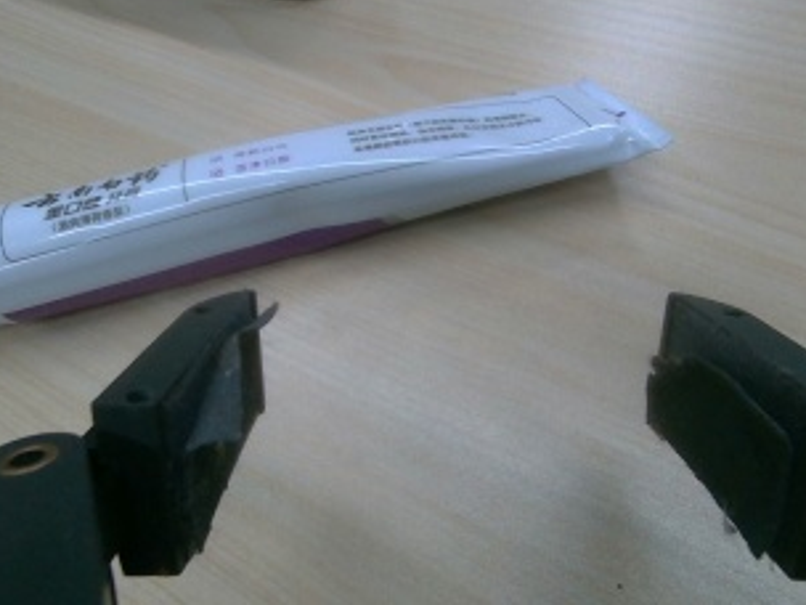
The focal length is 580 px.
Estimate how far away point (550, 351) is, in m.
0.14
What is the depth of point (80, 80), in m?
0.22
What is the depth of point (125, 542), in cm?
6.7
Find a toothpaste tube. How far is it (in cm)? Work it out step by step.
Location: (242, 200)
Endpoints: (253, 141), (280, 252)
Size in the image = √((280 − 253)² + (252 − 141)²) = 114 px
Physical size ≈ 3.0 cm
Distance = focal length × physical size ÷ size in the image = 580 × 3.0 ÷ 114 = 15.3 cm
